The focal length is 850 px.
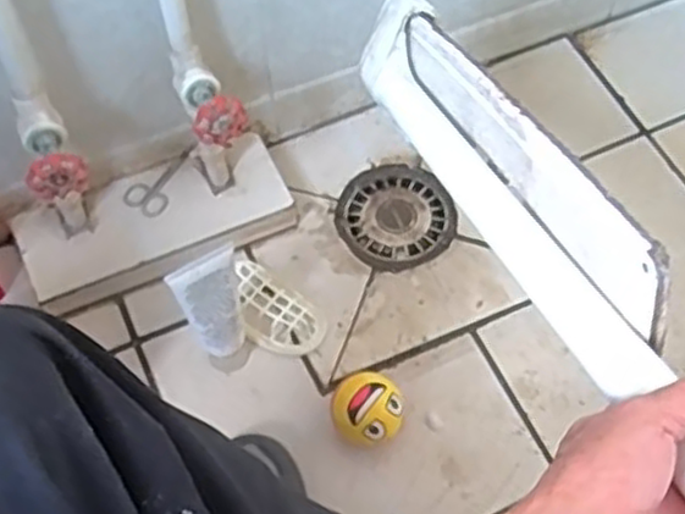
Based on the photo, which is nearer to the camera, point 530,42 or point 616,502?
point 616,502

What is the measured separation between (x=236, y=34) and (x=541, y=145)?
40.8cm

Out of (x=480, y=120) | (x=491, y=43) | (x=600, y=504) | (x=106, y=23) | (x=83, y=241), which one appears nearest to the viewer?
(x=600, y=504)

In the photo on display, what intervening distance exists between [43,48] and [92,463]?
19.32 inches

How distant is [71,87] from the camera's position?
782 mm

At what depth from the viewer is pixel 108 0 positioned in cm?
72.8

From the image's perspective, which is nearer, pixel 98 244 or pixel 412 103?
pixel 412 103

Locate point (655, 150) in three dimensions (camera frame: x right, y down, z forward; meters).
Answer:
(0.349, -0.119, 0.928)

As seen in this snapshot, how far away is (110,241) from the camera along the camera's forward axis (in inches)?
33.87

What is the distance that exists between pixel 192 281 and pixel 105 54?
0.773 feet

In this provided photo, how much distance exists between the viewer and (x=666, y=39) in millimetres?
1022

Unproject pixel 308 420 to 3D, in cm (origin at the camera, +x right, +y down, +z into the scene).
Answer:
(-3.1, 15.3, 79.0)

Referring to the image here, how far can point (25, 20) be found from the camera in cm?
70.8

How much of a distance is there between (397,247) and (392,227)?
2.5 cm

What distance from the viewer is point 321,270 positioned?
2.880ft

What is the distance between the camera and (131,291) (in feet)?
2.808

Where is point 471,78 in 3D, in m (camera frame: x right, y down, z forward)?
(0.088, -0.120, 0.569)

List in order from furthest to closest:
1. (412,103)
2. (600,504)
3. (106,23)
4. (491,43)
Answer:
(491,43) > (106,23) > (412,103) > (600,504)

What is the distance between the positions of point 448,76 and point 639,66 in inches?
19.16

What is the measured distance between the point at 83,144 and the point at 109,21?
5.24 inches

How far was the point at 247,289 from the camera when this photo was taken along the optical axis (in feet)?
2.739

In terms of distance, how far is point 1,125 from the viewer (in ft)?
2.550

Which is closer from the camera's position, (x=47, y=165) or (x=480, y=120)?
(x=480, y=120)
